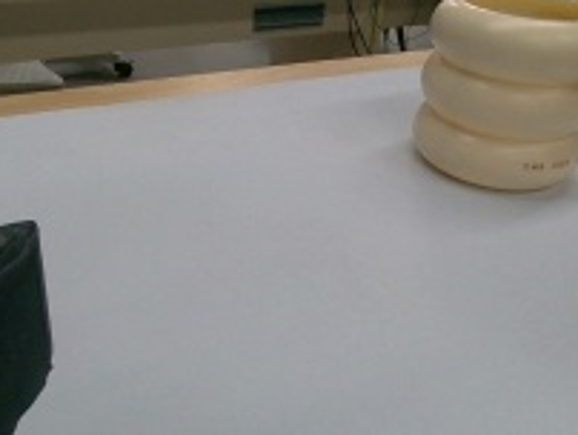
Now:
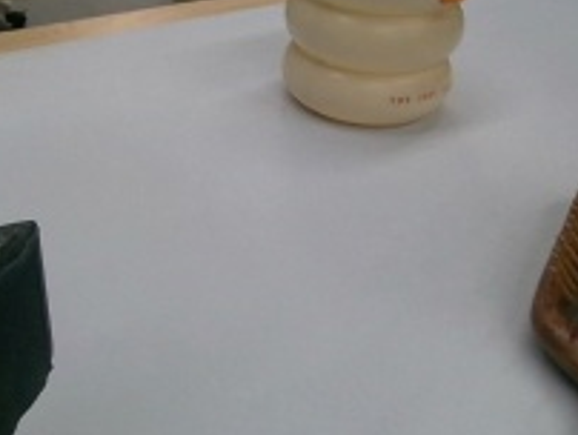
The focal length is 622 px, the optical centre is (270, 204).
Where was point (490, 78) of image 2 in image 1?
out of view
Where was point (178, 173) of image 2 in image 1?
[316, 221]
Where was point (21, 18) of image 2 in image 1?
[128, 68]
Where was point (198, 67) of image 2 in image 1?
[327, 123]
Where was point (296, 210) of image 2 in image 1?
[431, 265]
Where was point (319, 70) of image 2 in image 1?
[451, 132]
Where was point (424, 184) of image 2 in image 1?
[558, 250]
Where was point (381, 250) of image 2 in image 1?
[520, 311]
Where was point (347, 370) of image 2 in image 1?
[495, 425]
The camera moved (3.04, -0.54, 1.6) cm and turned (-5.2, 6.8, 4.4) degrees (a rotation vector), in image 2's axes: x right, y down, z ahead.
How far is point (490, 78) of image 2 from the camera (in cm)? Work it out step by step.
Match in image 1: out of view, so can't triangulate
Depth by eye ≈ 42.6 cm
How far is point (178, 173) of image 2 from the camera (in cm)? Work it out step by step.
Match in image 1: (316, 221)
Lens distortion: small
Corrected for the turn = (316, 221) rotated by (5.2, -6.8, -4.4) degrees = (241, 164)
Parallax in x = 241 - 178 = 63 px
Pixels from centre = 241 - 270 = -29 px
Depth = (focal length × move right - pixels from centre × move ahead) / parallax = (622 × 3.04 - (-29) × 1.6) / 63 = (1890.88 - (-46.4)) / 63 = 1937.28 / 63 = 30.8 cm
